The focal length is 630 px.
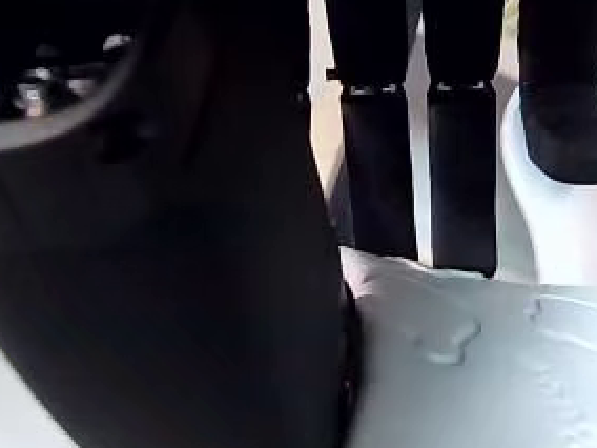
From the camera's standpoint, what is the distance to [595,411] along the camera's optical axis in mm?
84

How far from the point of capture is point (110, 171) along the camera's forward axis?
5.2 centimetres

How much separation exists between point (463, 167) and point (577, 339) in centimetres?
4.9

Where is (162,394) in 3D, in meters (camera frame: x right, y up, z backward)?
(-0.013, -0.016, -0.067)

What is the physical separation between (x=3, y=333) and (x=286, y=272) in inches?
1.03

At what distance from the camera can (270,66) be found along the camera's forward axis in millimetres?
63

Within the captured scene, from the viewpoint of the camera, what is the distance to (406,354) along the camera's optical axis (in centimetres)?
9.3

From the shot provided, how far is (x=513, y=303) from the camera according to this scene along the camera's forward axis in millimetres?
97

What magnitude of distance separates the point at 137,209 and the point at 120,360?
0.65 inches

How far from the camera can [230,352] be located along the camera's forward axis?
0.219 feet

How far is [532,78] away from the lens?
0.383 feet

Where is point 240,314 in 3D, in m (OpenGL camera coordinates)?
(-0.005, -0.009, -0.065)

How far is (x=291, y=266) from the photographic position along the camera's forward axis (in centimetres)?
7.0

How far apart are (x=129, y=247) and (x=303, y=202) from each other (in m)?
0.022

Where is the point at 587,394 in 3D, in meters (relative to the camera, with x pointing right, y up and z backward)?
(0.039, -0.023, -0.085)

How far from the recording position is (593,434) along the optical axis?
0.082 m
